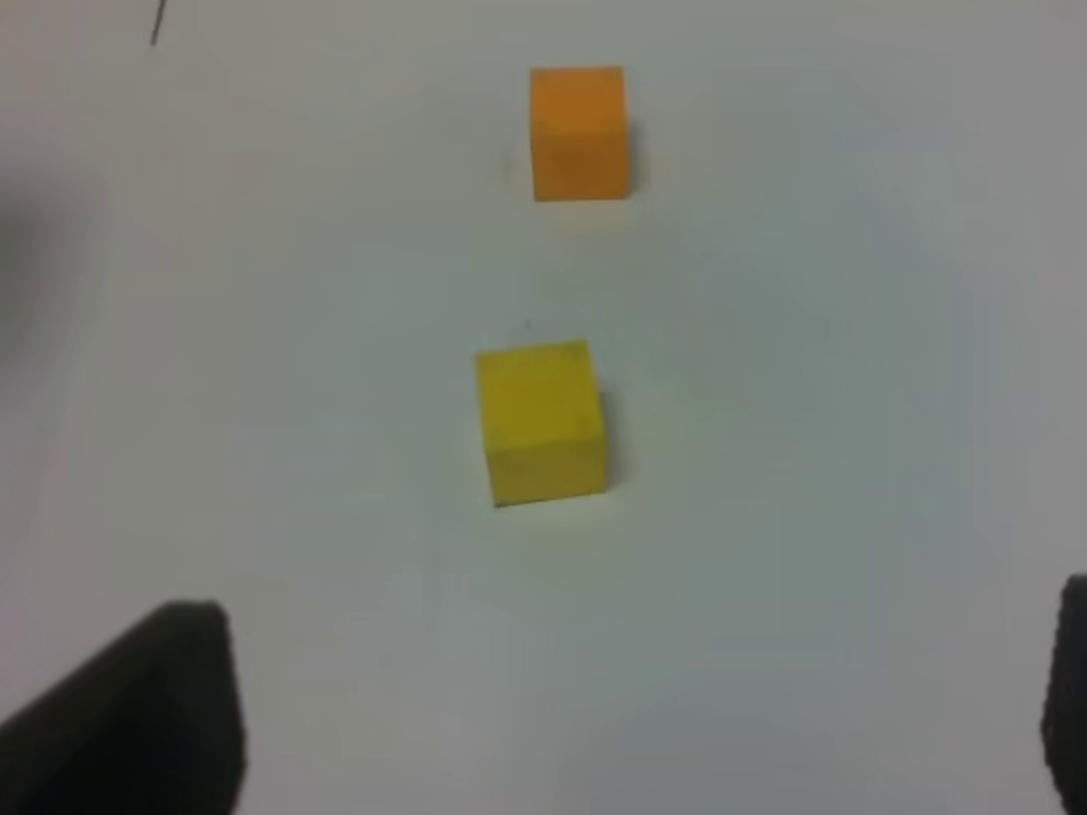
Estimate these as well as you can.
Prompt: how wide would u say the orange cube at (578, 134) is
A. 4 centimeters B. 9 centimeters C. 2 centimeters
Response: A.

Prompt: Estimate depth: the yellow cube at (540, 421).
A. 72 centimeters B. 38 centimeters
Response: B.

